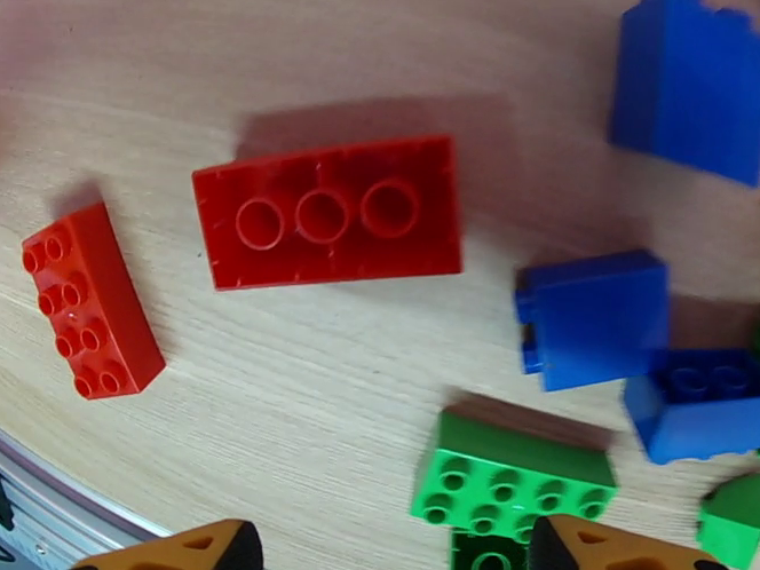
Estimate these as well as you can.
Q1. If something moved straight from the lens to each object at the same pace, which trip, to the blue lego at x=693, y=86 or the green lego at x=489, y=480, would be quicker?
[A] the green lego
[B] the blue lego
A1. [B] the blue lego

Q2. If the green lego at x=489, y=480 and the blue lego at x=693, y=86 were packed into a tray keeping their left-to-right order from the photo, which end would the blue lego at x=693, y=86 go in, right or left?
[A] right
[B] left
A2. [A] right

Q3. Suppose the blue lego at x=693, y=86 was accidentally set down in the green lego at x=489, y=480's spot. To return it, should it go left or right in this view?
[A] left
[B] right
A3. [B] right

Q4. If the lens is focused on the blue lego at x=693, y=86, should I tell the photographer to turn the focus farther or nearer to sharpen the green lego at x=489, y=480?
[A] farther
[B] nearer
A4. [A] farther

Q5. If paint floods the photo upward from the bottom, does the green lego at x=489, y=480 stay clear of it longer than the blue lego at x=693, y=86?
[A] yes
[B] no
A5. [B] no

